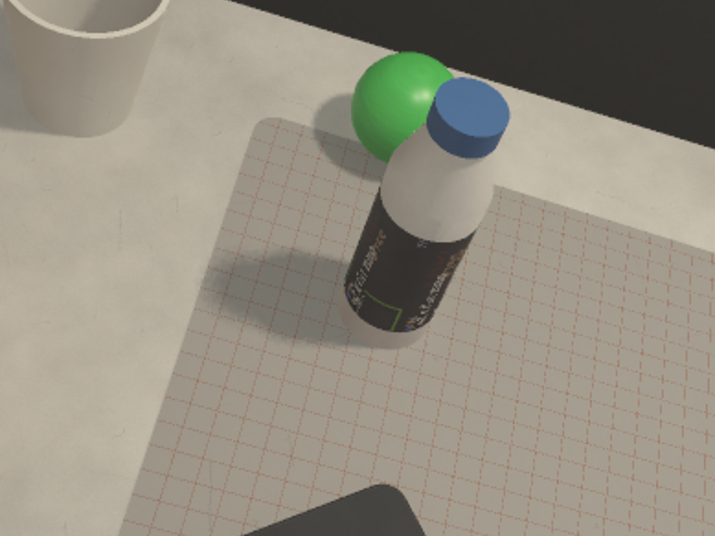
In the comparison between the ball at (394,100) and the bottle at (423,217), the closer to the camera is the bottle.
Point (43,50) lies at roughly 0.571 m from the camera.
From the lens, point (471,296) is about 0.624 m away.
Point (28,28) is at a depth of 0.564 m.
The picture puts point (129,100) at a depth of 0.620 m.
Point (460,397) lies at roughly 0.589 m from the camera.
